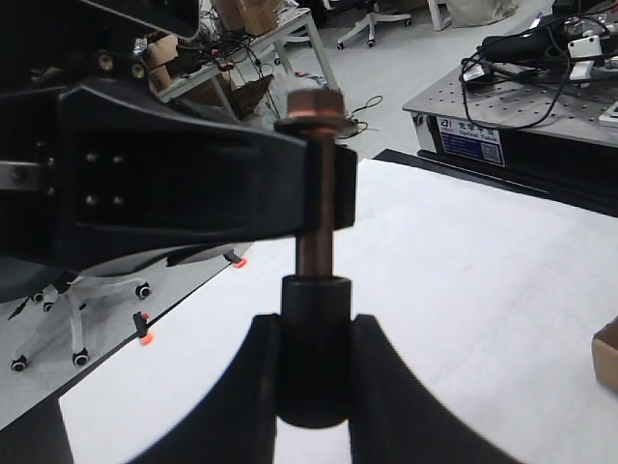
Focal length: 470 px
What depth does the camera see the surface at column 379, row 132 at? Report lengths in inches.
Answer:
about 90.1 in
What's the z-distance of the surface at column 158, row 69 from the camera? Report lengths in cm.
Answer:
about 212.4 cm
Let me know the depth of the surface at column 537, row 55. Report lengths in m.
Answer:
about 0.679 m
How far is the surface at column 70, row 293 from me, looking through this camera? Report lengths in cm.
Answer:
about 226.4 cm
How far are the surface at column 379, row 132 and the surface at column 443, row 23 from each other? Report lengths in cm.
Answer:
about 126.7 cm
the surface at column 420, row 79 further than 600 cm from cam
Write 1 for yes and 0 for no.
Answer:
0
